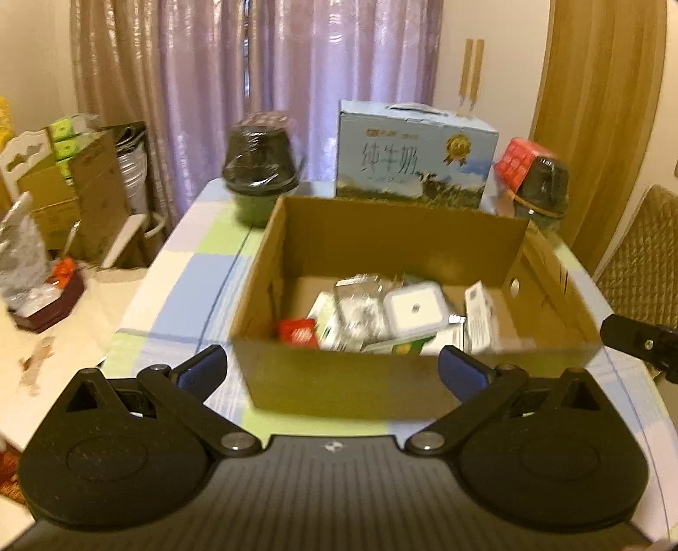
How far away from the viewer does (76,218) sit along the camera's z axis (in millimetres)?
785

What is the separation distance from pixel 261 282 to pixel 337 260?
0.160 meters

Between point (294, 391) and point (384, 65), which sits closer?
point (294, 391)

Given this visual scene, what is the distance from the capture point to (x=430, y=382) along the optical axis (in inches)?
9.59

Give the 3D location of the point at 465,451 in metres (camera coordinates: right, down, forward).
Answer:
(0.026, 0.036, 0.055)

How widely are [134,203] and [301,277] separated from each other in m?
1.244

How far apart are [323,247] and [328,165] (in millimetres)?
1179

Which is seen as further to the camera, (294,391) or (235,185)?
(235,185)

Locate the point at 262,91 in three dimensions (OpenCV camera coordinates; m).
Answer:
(-0.338, -0.812, 1.234)

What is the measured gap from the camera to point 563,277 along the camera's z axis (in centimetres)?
30.0

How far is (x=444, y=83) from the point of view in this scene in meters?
1.104

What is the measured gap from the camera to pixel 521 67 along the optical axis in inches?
23.75

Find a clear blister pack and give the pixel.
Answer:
(359, 304)

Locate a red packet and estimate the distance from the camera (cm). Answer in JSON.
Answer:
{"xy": [298, 332], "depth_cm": 33.9}

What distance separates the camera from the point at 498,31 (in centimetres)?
65.2

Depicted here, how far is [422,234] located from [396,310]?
0.380 feet

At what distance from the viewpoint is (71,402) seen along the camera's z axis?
0.061m

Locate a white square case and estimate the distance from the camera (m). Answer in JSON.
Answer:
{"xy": [415, 306], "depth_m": 0.341}

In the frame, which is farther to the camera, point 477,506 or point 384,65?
point 384,65

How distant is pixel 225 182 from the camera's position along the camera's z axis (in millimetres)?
482

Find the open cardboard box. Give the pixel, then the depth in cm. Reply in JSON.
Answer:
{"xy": [383, 384], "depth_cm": 24.6}
